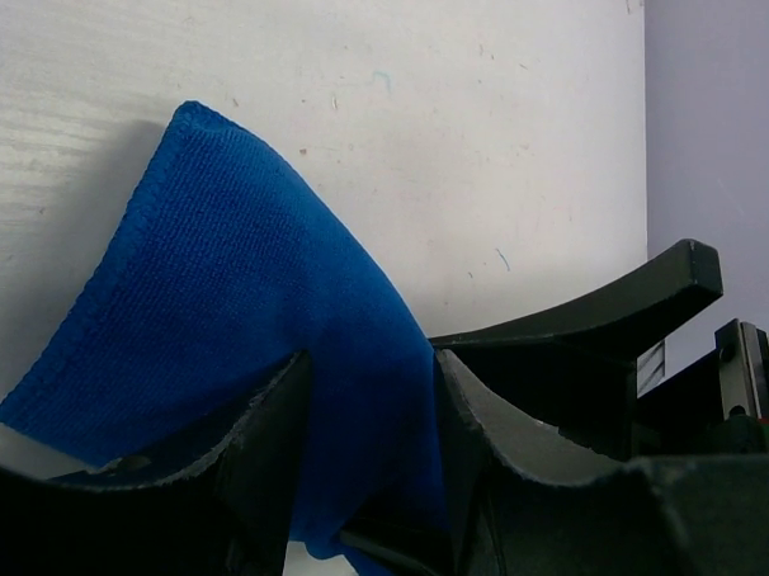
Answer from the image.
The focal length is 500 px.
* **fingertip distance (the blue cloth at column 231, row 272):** 2 inches
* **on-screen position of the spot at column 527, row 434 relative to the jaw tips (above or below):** below
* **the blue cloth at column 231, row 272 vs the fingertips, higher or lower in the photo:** higher
